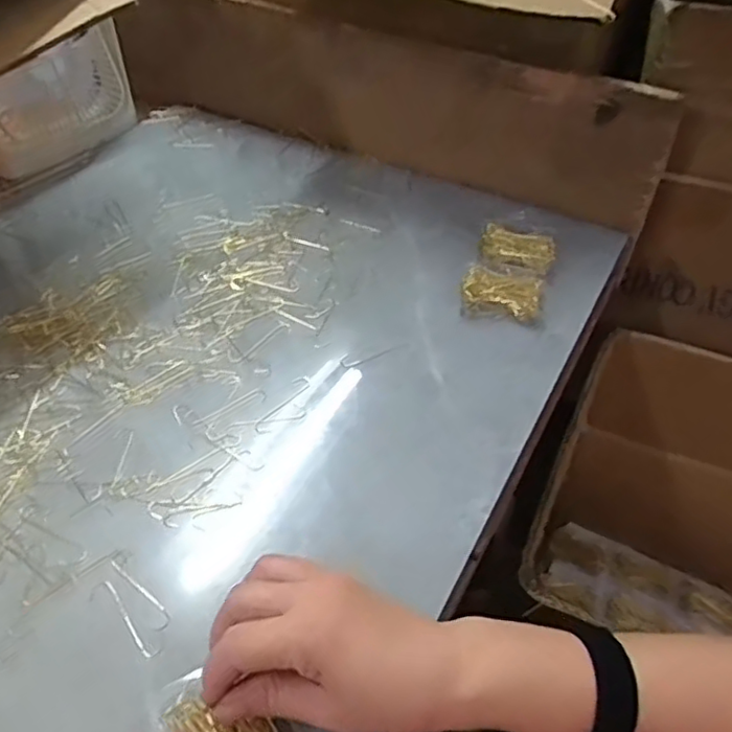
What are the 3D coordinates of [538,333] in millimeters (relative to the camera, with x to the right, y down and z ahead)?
(152, -29, 592)

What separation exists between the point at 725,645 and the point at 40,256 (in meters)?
0.651

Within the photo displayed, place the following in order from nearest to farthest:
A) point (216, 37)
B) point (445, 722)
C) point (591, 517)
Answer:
point (445, 722), point (216, 37), point (591, 517)

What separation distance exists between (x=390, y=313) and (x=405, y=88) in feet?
1.039

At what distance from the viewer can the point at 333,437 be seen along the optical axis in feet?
1.637

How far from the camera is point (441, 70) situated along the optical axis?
718 millimetres

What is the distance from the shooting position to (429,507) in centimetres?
46.0

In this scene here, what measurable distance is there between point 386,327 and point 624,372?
0.316 m

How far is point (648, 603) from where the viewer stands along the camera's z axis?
0.854 metres

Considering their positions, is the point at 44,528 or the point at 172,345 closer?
the point at 44,528

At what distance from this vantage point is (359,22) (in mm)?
721

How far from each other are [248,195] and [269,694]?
0.564 m

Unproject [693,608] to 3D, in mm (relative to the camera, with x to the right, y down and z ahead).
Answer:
(423, 313, 864)

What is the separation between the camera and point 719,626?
33.77 inches

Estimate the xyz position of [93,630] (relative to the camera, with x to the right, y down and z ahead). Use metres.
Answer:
(-0.161, 0.156, 0.395)

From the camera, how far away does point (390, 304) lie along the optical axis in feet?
2.005

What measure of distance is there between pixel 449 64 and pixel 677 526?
2.056 feet

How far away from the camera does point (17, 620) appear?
15.74 inches

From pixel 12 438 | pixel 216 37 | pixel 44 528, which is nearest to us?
pixel 44 528

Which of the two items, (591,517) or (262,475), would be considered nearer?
(262,475)

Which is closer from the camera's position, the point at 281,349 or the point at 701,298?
the point at 281,349

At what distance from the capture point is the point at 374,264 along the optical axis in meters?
0.651

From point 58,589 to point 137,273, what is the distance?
1.067 feet
